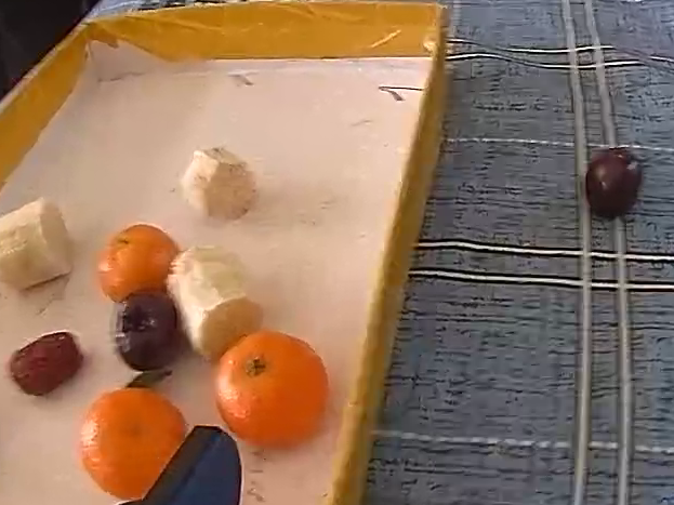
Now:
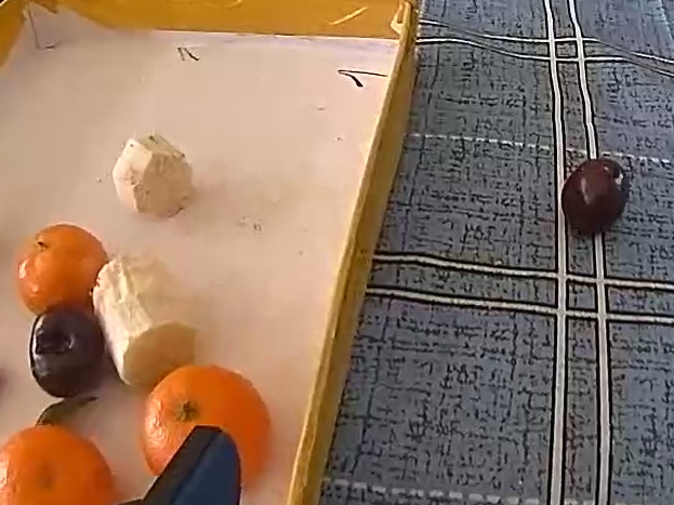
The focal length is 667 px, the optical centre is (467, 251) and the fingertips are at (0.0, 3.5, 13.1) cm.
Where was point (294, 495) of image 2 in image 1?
[345, 448]
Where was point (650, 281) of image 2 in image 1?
[667, 255]
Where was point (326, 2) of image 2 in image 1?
[365, 27]
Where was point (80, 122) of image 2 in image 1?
[146, 142]
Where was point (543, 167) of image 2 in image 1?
[567, 161]
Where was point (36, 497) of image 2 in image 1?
[122, 445]
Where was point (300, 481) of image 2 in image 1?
[350, 437]
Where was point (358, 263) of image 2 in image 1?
[402, 250]
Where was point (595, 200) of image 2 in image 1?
[612, 185]
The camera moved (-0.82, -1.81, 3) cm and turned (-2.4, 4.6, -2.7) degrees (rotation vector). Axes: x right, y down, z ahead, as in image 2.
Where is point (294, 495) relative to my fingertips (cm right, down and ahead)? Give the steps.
Match in image 1: (345, 448)
Lens distortion: too large to triangulate
Estimated depth ≈ 14.1 cm
Right of the camera ≈ -3.9 cm
Down from the camera ≈ 5.6 cm
From the fingertips = (right, down, depth) − fingertips = (-3.9, 5.6, 14.1) − (0.0, 3.5, 13.1) = (-3.9, 2.1, 1.0) cm
Between the fingers? no
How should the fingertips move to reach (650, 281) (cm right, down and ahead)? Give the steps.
Match in image 1: (667, 255)
Lens distortion: small
With the camera's turn undone = (667, 255) rotated by (2.4, -4.6, 2.7) degrees = (610, 235)
Shift in y = 235 − 281 = -46 px
Pixels from centre = 235 − 251 = -16 px
Depth = (focal length × move down − pixels from centre × move ahead) / shift = (667 × (-1.81) − (-16) × 3) / (-46) = (-1207.27 − (-48)) / (-46) = -1159.27 / (-46) = 25.2 cm
Right of the camera ≈ 7.1 cm
Down from the camera ≈ 1.2 cm
From the fingertips = (right, down, depth) − fingertips = (7.1, 1.2, 25.2) − (0.0, 3.5, 13.1) = (7.1, -2.3, 12.1) cm
Between the fingers? no
